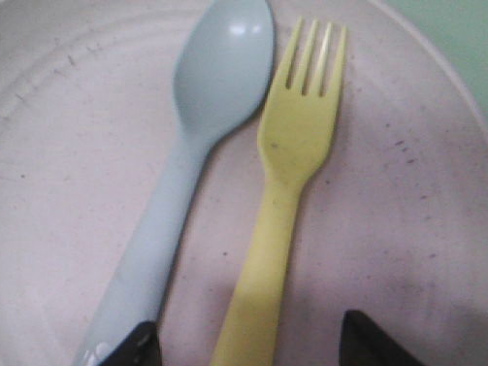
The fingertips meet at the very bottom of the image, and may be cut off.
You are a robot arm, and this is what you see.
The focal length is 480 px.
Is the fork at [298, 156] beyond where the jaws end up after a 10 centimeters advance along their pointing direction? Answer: no
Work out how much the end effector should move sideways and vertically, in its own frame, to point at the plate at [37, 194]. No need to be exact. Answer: Aligning the claw with the plate at [37, 194] in the tool frame takes 8 centimeters left and 2 centimeters up.
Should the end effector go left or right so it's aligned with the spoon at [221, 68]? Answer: My answer: left.
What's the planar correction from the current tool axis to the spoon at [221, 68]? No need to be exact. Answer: Aligning the claw with the spoon at [221, 68] in the gripper's frame takes 1 centimeter left and 6 centimeters up.
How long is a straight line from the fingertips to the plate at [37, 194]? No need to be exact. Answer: Estimated at 10 centimeters.
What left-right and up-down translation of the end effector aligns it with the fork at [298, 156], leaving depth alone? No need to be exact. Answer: Translate 1 centimeter to the right and 3 centimeters up.
